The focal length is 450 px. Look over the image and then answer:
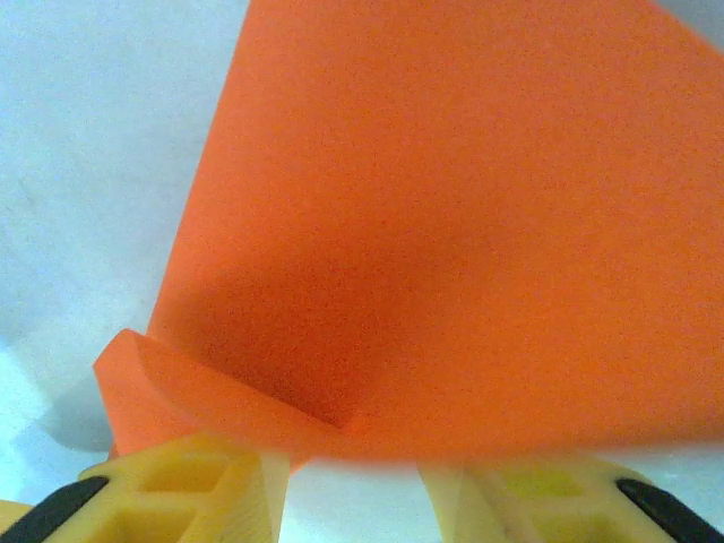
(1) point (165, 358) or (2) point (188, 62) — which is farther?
(1) point (165, 358)

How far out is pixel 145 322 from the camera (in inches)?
3.94

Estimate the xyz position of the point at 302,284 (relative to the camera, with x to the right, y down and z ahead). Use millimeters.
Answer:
(-10, 2, 75)

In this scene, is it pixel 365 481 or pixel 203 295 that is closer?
pixel 203 295

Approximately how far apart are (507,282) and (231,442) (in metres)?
0.05

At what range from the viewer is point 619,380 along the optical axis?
65 millimetres

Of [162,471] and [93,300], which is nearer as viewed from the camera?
[162,471]

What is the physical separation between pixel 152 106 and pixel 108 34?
1.1cm

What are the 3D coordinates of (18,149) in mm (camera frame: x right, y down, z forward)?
(-65, -23, 84)

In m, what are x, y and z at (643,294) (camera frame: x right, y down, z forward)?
(0.038, 0.003, 0.058)

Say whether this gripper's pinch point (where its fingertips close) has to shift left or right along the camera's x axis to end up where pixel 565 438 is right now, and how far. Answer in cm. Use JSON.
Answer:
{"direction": "right", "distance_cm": 3.2}

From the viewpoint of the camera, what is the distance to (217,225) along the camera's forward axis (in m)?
0.07

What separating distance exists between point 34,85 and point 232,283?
47 mm

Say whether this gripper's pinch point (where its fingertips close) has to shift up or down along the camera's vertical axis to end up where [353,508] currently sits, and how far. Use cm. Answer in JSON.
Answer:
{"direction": "down", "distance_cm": 2.6}

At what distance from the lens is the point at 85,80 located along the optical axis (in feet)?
0.23

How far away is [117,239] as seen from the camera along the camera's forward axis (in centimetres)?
8.8

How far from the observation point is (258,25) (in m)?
0.06

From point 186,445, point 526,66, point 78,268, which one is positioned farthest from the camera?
point 78,268

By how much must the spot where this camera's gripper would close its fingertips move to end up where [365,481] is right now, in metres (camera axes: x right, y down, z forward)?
(0.000, 0.015, 0.009)

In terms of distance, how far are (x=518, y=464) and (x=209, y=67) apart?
0.08m

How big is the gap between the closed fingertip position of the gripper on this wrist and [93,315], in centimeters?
7.0

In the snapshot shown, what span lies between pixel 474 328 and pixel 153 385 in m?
0.06

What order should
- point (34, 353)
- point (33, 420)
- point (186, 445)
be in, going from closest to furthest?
point (186, 445), point (34, 353), point (33, 420)

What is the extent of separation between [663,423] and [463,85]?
58 millimetres

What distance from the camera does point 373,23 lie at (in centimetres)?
5.2

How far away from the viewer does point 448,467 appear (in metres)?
0.08

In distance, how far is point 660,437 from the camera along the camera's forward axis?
6.8cm
